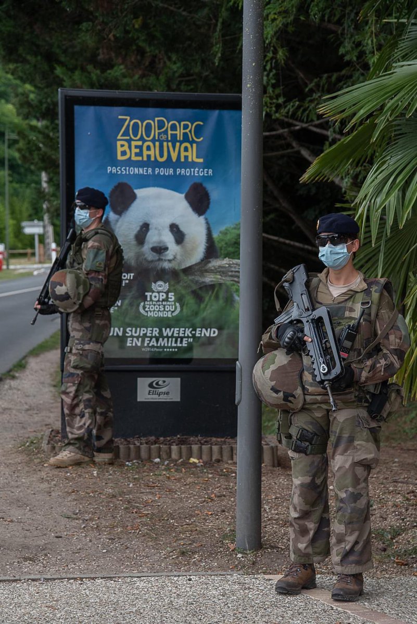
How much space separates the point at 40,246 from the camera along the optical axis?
6688 cm

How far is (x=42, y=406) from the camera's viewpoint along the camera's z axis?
9.77m

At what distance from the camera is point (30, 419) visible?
888cm

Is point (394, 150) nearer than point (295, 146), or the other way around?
point (394, 150)

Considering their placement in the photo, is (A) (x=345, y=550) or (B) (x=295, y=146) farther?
(B) (x=295, y=146)

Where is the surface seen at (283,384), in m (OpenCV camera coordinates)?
(0.34, 0.33, 4.02)

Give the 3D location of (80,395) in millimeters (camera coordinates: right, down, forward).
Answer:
(-940, 616, 6512)

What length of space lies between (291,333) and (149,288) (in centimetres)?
346

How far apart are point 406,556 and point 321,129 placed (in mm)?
5296

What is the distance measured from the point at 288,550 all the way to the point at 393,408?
4.30 ft

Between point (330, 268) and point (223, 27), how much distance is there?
18.4 ft

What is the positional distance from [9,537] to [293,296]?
229 centimetres

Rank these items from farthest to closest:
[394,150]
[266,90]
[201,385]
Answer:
[266,90]
[201,385]
[394,150]

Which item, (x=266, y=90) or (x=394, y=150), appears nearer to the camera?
(x=394, y=150)

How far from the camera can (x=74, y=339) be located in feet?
21.4

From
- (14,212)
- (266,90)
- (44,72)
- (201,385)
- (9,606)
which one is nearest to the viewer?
(9,606)

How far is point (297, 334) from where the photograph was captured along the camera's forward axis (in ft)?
13.0

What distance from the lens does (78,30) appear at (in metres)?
10.4

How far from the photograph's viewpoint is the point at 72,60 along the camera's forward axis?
11141 millimetres

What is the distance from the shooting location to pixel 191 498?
19.8 feet

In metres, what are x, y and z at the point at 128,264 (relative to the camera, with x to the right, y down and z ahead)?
(-0.66, -0.39, 7.24)

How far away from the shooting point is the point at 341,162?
5344 millimetres

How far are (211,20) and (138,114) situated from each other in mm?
2723
